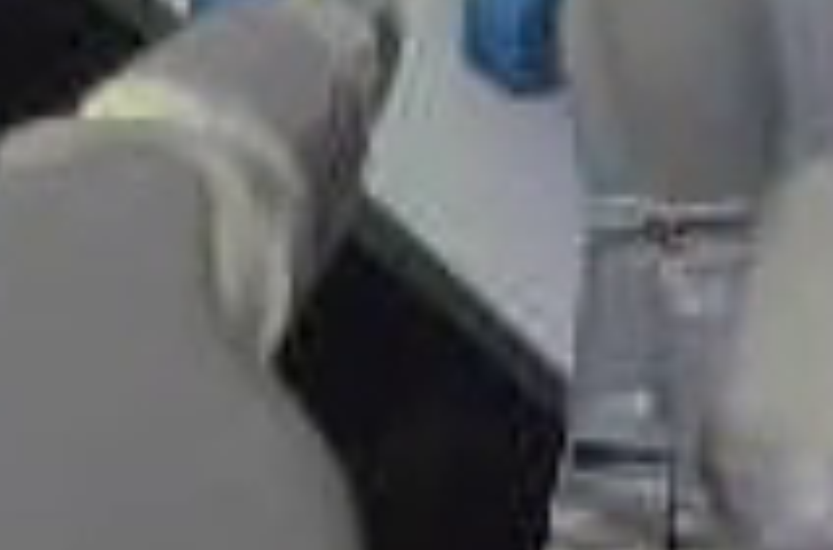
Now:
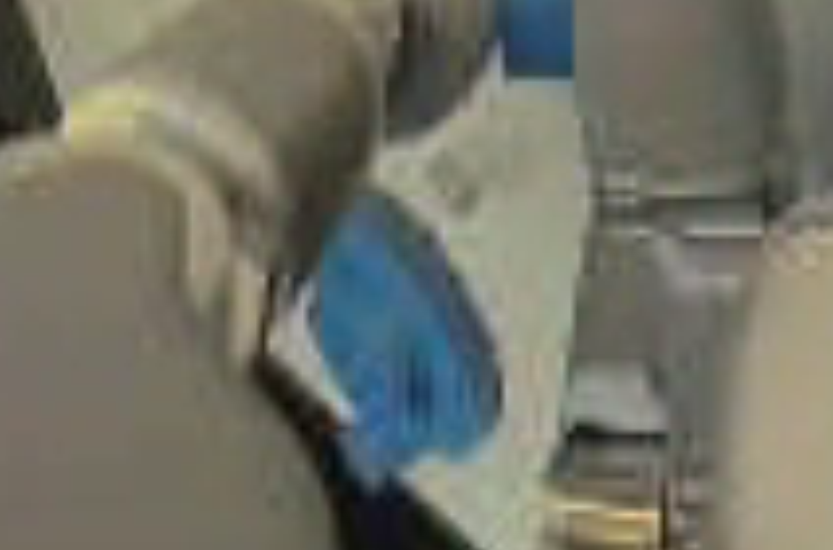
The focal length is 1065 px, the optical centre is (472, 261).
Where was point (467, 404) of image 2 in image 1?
out of view
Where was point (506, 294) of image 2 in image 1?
out of view
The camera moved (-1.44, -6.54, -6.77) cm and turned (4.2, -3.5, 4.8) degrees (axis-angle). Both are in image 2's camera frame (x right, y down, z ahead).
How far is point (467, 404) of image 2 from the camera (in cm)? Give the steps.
Same point in image 1: out of view, so can't triangulate
Depth ~ 24.7 cm
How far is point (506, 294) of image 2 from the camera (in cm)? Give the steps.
Same point in image 1: out of view, so can't triangulate
Depth ~ 22.8 cm
